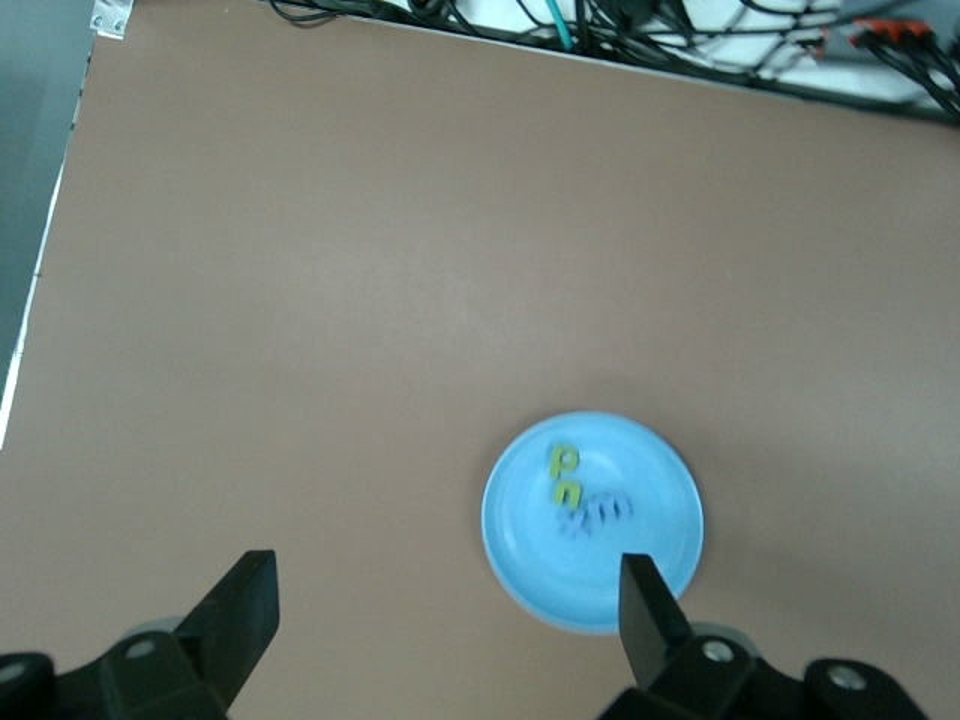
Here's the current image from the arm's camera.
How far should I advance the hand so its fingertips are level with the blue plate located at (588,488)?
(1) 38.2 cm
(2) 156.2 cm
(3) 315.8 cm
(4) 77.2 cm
1
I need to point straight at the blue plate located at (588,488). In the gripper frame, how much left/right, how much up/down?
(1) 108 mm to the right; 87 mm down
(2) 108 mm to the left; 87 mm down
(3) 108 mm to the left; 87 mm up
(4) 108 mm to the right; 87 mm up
1
